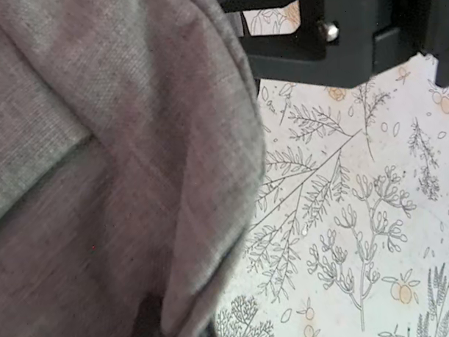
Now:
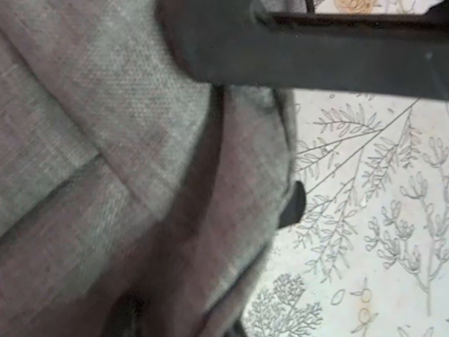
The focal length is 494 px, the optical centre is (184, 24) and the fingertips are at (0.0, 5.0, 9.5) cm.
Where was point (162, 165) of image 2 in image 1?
[137, 145]
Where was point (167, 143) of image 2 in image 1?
[140, 123]
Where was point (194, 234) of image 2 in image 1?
[174, 220]
